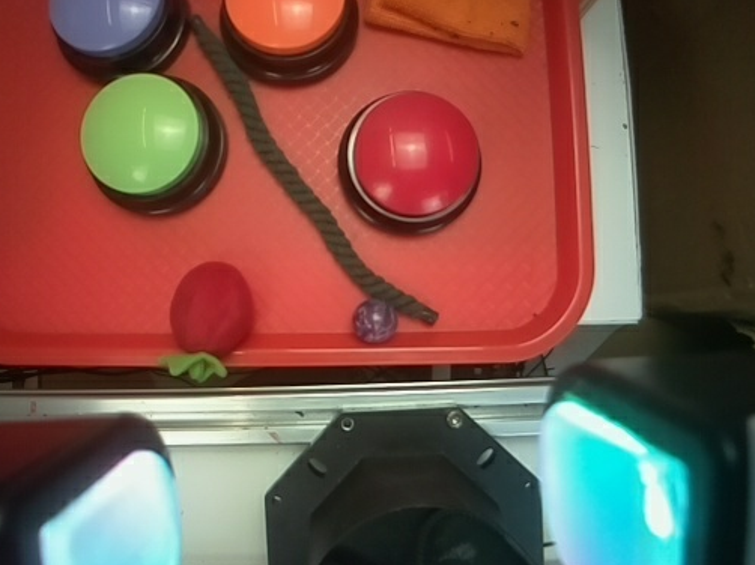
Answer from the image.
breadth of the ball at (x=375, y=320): 2.5 cm.
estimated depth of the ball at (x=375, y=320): 28.4 cm.
